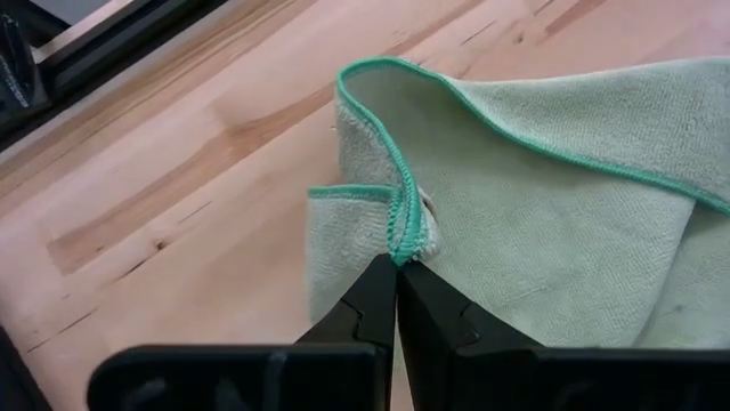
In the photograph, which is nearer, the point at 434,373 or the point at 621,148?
the point at 434,373

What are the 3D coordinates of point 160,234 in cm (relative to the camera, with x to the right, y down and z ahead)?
(-13.3, 1.6, 23.6)

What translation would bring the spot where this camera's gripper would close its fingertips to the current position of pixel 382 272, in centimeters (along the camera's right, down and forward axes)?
(-0.7, -0.4, -2.1)

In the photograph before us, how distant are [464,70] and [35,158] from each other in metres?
0.285

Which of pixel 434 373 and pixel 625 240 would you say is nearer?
pixel 434 373

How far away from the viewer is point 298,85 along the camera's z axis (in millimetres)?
238

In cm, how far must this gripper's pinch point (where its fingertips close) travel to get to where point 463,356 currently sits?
5.5

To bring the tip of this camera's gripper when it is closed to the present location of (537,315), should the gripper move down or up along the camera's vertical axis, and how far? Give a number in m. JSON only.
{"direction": "down", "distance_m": 0.046}

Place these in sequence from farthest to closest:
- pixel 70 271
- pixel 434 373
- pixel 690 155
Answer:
pixel 70 271 > pixel 690 155 > pixel 434 373

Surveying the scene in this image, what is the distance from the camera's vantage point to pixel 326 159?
23.5 centimetres

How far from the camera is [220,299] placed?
0.767ft

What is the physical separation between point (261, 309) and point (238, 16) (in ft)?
0.626

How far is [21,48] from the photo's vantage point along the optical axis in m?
0.221

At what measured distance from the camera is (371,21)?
0.238 m

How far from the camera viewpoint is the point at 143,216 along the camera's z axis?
0.777 feet

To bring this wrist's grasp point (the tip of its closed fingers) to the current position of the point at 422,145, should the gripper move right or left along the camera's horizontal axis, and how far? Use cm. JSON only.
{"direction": "right", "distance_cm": 2.4}

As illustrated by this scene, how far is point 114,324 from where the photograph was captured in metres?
0.235

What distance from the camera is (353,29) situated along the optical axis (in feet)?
0.781

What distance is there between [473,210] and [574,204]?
0.060 meters

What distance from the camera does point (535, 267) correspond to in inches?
8.87

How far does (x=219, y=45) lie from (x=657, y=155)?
0.279 meters

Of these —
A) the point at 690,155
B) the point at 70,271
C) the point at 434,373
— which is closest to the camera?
the point at 434,373

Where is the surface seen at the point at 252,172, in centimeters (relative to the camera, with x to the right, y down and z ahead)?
(-7.4, -2.3, 23.6)

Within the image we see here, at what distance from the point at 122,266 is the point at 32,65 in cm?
13.3

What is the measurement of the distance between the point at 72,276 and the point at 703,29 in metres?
0.433

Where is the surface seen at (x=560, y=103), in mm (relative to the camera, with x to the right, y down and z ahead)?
(115, -63, 219)
